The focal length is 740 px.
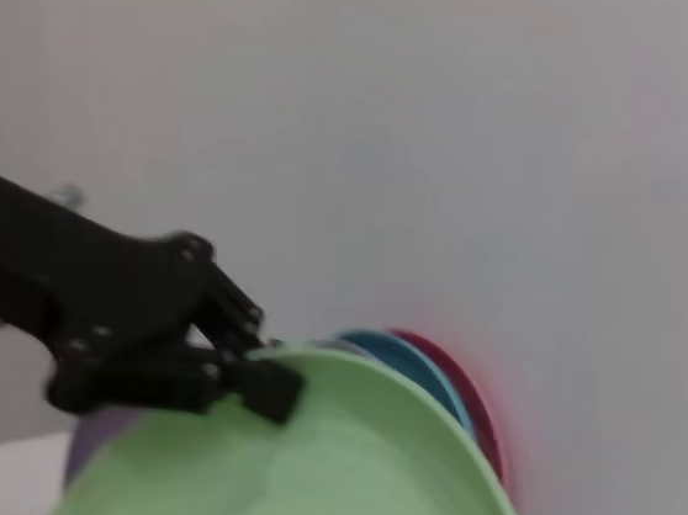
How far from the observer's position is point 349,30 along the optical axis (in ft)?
1.835

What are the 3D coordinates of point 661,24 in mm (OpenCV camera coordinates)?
(164, -121, 390)

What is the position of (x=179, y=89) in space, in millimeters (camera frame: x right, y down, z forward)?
(-155, -159, 708)

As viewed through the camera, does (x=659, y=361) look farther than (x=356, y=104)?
No

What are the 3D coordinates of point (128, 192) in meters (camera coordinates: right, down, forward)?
(-0.228, -0.068, 0.793)

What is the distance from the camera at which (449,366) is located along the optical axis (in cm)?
49.5

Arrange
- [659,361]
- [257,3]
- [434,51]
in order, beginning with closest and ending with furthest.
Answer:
[659,361] < [434,51] < [257,3]

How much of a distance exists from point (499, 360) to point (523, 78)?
0.591 feet

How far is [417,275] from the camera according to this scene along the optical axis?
1.760 ft

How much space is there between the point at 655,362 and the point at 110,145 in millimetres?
608

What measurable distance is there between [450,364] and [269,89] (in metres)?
0.282

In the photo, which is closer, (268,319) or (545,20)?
(545,20)

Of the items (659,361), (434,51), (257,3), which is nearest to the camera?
(659,361)

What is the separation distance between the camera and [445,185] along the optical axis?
1.674 feet

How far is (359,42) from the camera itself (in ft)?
1.819

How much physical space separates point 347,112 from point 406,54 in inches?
2.70

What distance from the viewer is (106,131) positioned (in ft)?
2.667

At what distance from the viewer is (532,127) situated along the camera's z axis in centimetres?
45.7

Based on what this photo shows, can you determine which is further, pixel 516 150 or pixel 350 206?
pixel 350 206

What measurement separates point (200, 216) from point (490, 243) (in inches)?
12.65

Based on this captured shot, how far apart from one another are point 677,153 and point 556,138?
72mm

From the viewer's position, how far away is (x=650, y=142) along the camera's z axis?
0.406 meters

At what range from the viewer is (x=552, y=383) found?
1.522 feet
